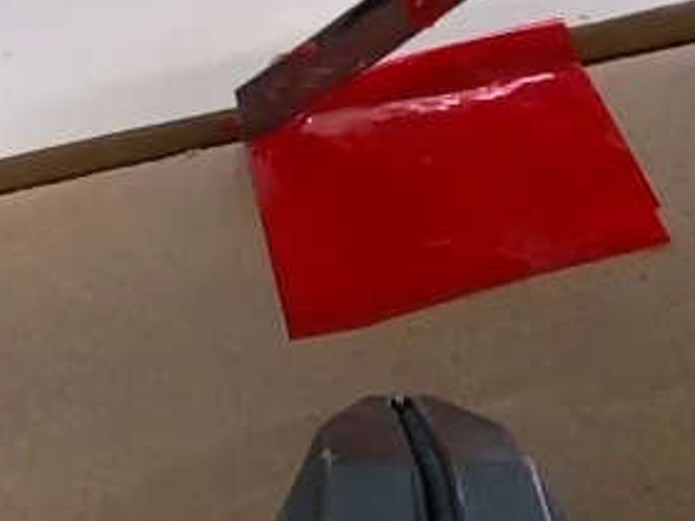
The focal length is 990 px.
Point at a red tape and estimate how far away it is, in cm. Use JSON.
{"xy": [467, 168], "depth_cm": 12.5}
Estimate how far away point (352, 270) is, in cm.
11.9
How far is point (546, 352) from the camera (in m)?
0.111
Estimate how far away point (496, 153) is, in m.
0.126
